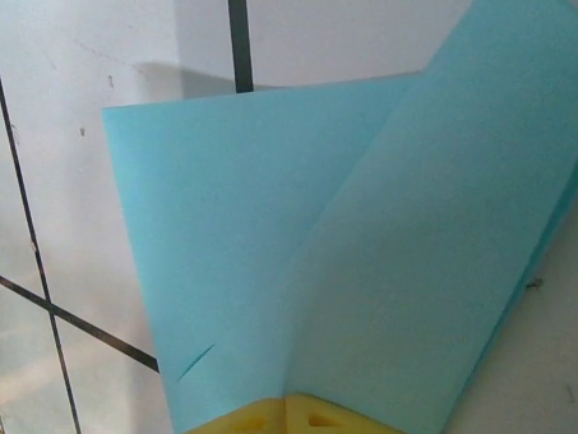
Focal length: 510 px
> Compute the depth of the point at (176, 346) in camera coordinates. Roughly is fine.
It's about 11 centimeters away.
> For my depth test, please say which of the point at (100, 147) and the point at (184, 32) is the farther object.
The point at (100, 147), it's more distant.
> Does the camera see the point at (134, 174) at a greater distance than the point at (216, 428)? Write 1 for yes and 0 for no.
1
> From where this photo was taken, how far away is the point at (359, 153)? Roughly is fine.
It's 7 centimeters away.
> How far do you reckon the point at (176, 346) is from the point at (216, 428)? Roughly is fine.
My estimate is 4 centimeters.
